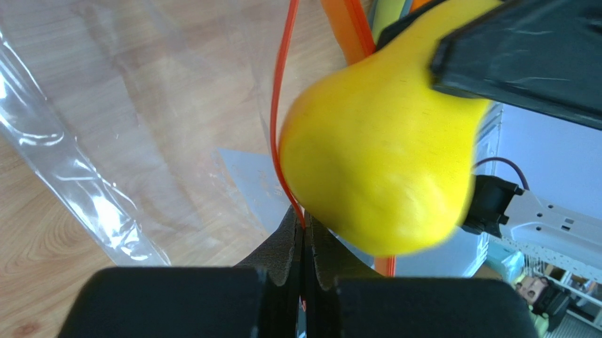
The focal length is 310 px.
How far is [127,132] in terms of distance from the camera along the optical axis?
234mm

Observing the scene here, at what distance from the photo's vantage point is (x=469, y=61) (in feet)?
0.26

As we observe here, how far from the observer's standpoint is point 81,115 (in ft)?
0.70

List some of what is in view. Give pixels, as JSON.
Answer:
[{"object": "orange-red zipper", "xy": [274, 114]}]

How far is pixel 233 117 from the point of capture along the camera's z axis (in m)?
0.28

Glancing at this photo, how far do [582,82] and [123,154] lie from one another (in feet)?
0.88

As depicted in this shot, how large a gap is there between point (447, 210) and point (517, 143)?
0.77 meters

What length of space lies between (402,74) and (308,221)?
61mm

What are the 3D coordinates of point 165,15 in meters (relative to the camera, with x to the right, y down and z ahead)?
(-0.104, -0.117, 0.225)

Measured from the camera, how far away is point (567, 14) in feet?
0.25

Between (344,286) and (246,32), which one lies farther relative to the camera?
(246,32)

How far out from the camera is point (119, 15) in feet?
0.68

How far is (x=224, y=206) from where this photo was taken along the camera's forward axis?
310mm

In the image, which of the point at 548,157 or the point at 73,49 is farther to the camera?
the point at 548,157

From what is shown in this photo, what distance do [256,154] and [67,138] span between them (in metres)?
0.15

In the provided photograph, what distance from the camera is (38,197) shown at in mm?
212

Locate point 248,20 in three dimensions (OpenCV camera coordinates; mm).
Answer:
(-50, -133, 266)

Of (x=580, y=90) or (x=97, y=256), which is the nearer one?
(x=580, y=90)
